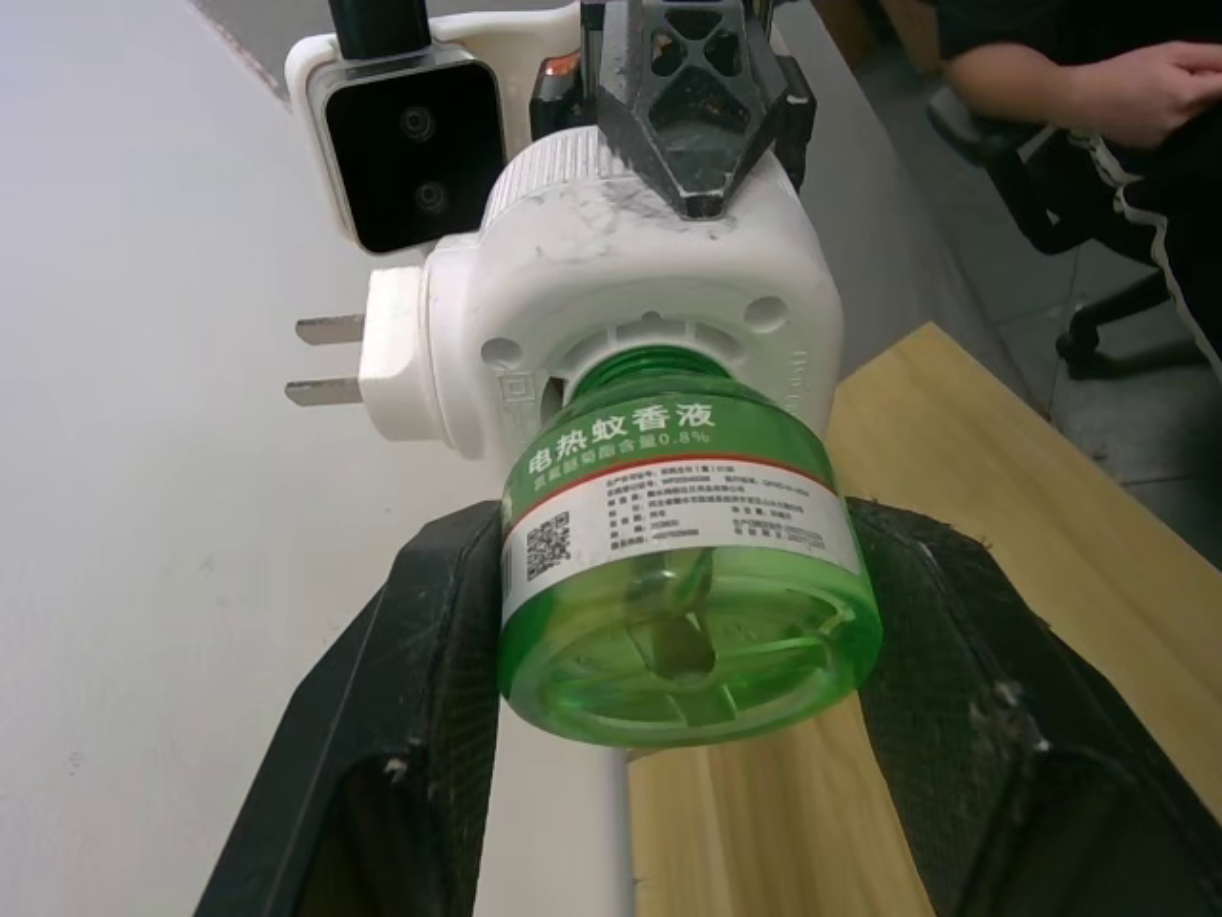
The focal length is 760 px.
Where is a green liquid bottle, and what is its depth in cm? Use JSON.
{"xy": [680, 574], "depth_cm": 6.9}
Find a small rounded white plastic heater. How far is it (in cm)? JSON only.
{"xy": [661, 266], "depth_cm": 9.5}
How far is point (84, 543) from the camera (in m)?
0.28
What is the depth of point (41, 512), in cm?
27.6
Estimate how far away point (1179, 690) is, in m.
0.28
